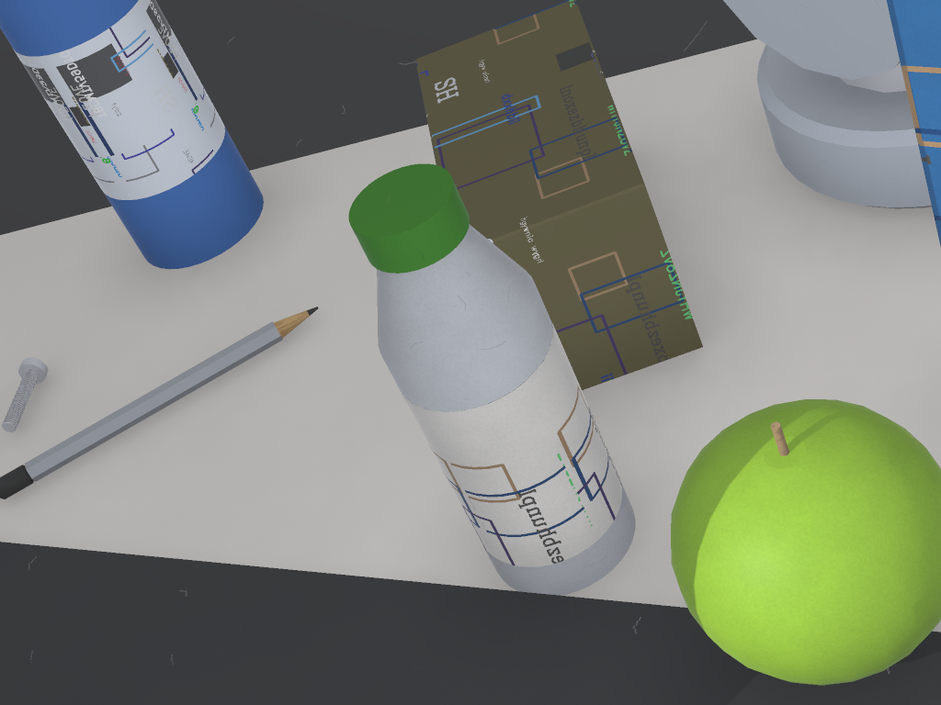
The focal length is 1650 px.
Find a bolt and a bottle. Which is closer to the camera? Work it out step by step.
Bolt: pixel (30, 377), depth ≈ 68.9 cm
Bottle: pixel (491, 386), depth ≈ 45.5 cm
Compare the depths: 45.5 < 68.9
Answer: bottle
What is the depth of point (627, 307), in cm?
55.4
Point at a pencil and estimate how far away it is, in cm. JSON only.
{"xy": [149, 404], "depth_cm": 64.8}
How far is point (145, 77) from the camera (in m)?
0.67
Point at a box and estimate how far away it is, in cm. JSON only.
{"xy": [559, 188], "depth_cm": 53.8}
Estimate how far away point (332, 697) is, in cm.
51.1
